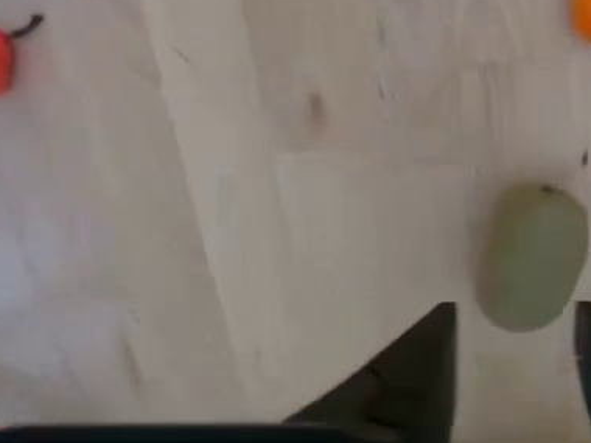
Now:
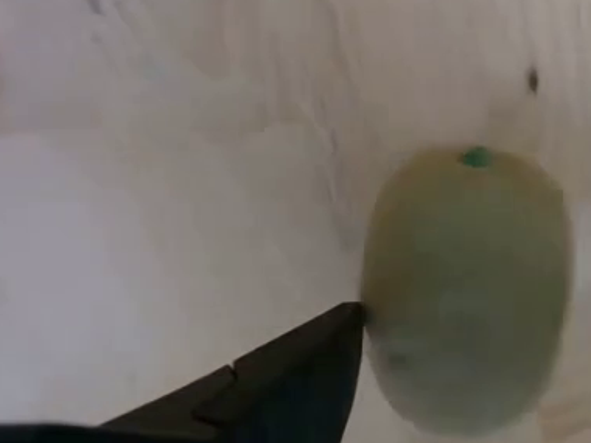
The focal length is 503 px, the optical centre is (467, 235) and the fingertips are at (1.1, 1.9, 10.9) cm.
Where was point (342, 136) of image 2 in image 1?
[482, 173]
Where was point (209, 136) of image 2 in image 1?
[416, 166]
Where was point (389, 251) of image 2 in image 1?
[500, 234]
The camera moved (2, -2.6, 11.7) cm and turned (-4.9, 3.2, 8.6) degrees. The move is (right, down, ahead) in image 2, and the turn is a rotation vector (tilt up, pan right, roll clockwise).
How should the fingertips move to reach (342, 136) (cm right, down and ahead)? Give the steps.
Match in image 1: (482, 173)
Lens distortion: small
Without the rotation = (482, 173) rotated by (4.9, -3.2, -8.6) degrees = (441, 129)
Disparity in x = 441 - 342 = 99 px
Pixels from centre = 441 - 467 = -26 px
Depth = (focal length * move right - pixels from centre * move ahead) / disparity = (503 * 2 - (-26) * 11.7) / 99 = (1006 - (-304.2)) / 99 = 1310.2 / 99 = 13.2 cm
Right of the camera = (x - centre x) * depth / focal length = (342 - 467) * 13.2 / 503 = -3.3 cm
Down from the camera = (y - centre y) * depth / focal length = (136 - 235) * 13.2 / 503 = -2.6 cm
Offset = (right, down, depth) - fingertips = (-3.3, -2.6, 13.2) - (1.1, 1.9, 10.9) = (-4.4, -4.5, 2.3) cm
If I closed now, would that point be between the fingertips? no
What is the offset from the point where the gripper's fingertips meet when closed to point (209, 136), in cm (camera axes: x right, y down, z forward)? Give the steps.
Match in image 1: (416, 166)
Lens distortion: small
Without the rotation = (416, 166) rotated by (4.9, -3.2, -8.6) degrees = (373, 132)
Disparity in x = 373 - 209 = 164 px
Pixels from centre = 373 - 467 = -94 px
Depth = (focal length * move right - pixels from centre * move ahead) / disparity = (503 * 2 - (-94) * 11.7) / 164 = (1006 - (-1099.8)) / 164 = 2105.8 / 164 = 12.8 cm
Right of the camera = (x - centre x) * depth / focal length = (209 - 467) * 12.8 / 503 = -6.6 cm
Down from the camera = (y - centre y) * depth / focal length = (136 - 235) * 12.8 / 503 = -2.5 cm
Offset = (right, down, depth) - fingertips = (-6.6, -2.5, 12.8) - (1.1, 1.9, 10.9) = (-7.7, -4.4, 1.9) cm
If I closed now, would that point be between the fingertips? no
